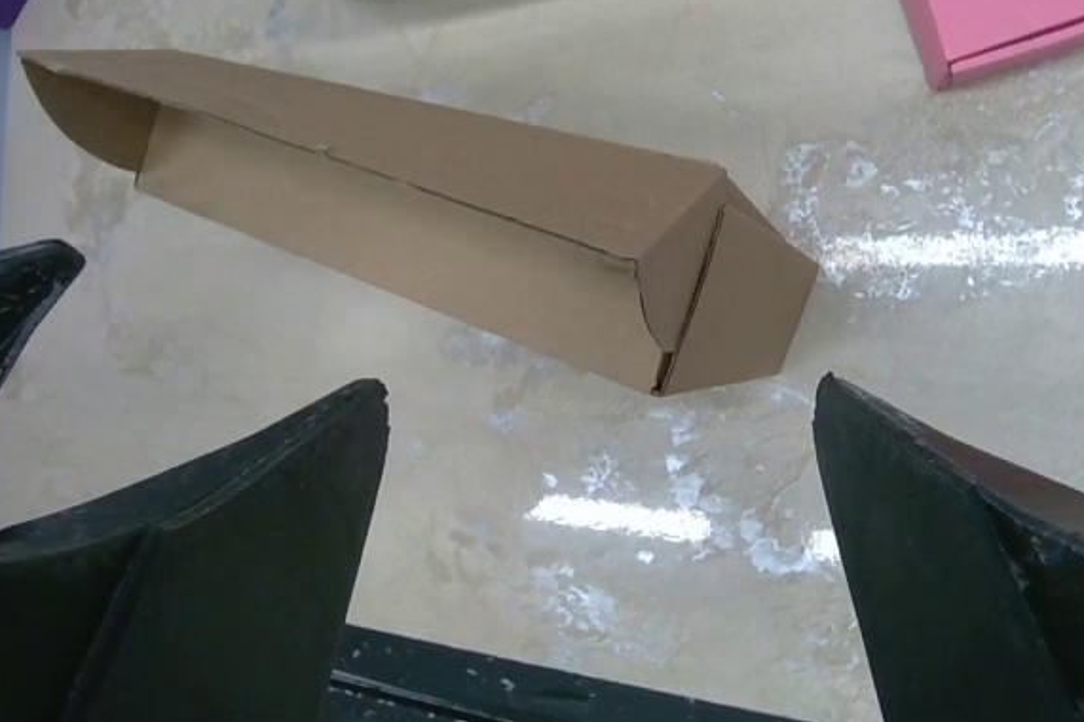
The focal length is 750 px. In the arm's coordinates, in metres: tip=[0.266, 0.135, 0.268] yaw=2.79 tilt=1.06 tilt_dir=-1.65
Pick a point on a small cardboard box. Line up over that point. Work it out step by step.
Small cardboard box: pixel (619, 259)
Where the gripper would land: (815, 396)
Offset right in the picture ≈ -0.005 m
Offset up in the picture ≈ 0.031 m
Picture right, in the arm's axes = (cos(yaw), sin(yaw)) = (cos(2.79), sin(2.79)) = (-0.939, 0.344)
Picture up, in the arm's axes = (-sin(yaw), cos(yaw)) = (-0.344, -0.939)
Move = offset right × picture right + offset up × picture up = -0.005 × (-0.939, 0.344) + 0.031 × (-0.344, -0.939) = (-0.006, -0.031) m
Goal = tip + move = (0.266, 0.135) + (-0.006, -0.031) = (0.260, 0.104) m
Length of the move = √((-0.006)² + (-0.031)²) = 0.032 m
Lined up before the move (within 0.02 m)? 0.032 ≥ 0.02, so no
